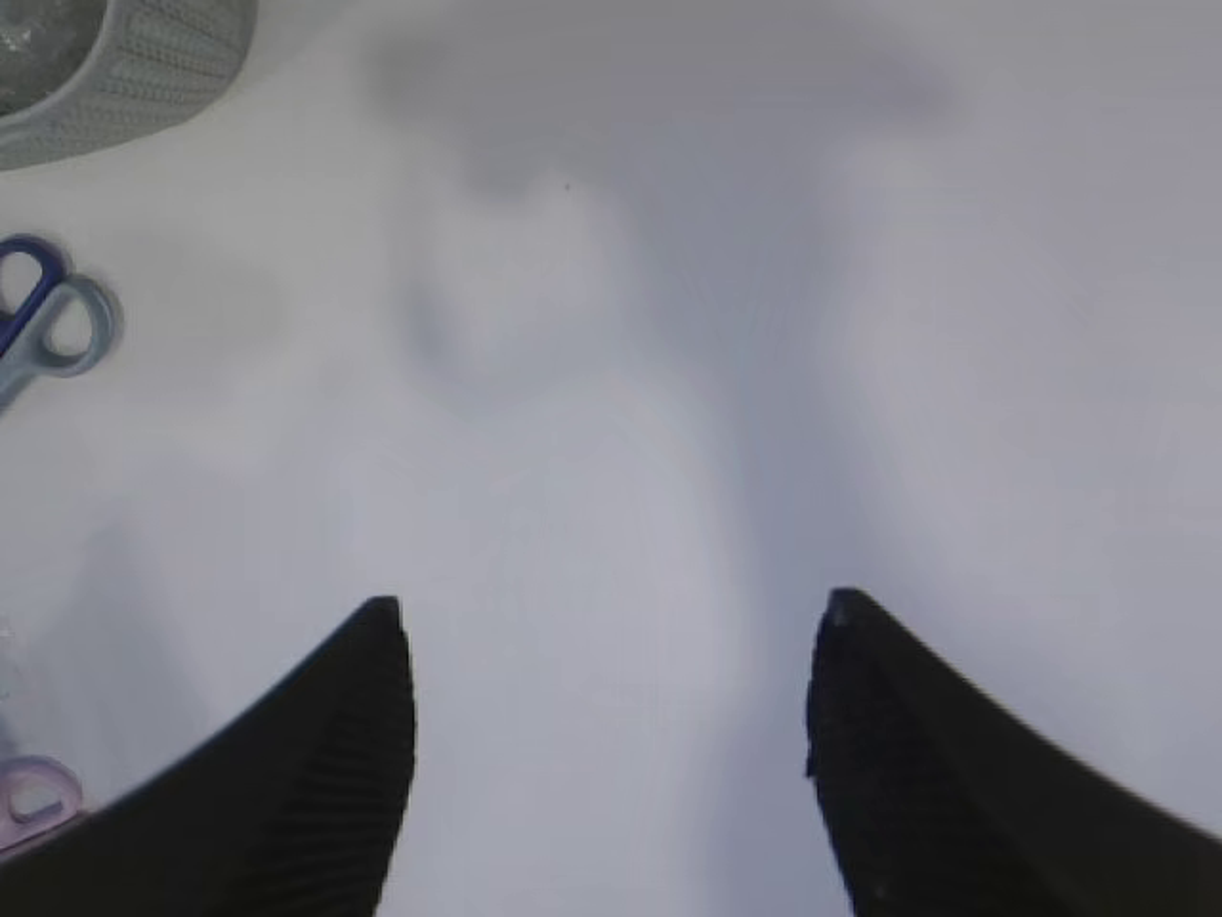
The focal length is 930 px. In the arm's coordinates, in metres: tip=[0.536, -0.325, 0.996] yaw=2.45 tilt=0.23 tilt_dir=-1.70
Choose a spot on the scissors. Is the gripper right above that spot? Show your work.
Scissors: at (27, 354)
Spot straight below the gripper: (668, 366)
Offset right in the picture: about -0.219 m
Offset up in the picture: about 0.001 m
Picture right, in the arm's axes = (cos(yaw), sin(yaw)) = (cos(2.45), sin(2.45)) = (-0.770, 0.638)
Picture up, in the arm's axes = (-sin(yaw), cos(yaw)) = (-0.638, -0.770)
Move = offset right * picture right + offset up * picture up = -0.219 * (-0.770, 0.638) + 0.001 * (-0.638, -0.770) = (0.168, -0.140) m
New position = tip + move = (0.536, -0.325) + (0.168, -0.140) = (0.704, -0.465) m
Distance to move = sqrt(0.168^2 + (-0.140)^2) = 0.219 m
Lined up (within 0.02 m)? 0.219 >= 0.02, so no
